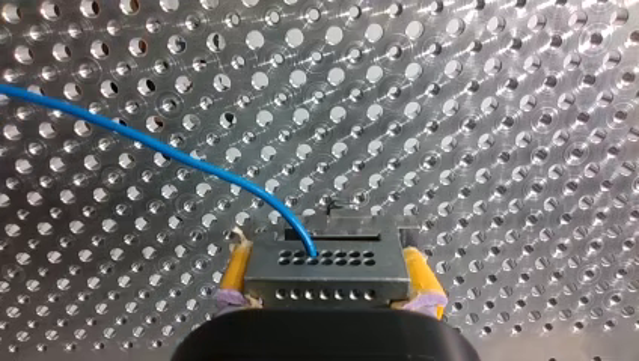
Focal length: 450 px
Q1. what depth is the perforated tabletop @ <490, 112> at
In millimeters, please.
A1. 243 millimeters

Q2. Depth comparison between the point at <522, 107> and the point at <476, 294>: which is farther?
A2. the point at <476, 294>

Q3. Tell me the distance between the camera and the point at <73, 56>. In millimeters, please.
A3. 235 millimeters

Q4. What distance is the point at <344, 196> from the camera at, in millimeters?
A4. 263 millimeters

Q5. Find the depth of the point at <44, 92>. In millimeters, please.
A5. 243 millimeters

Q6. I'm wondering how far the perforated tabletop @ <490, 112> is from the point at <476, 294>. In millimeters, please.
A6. 118 millimeters

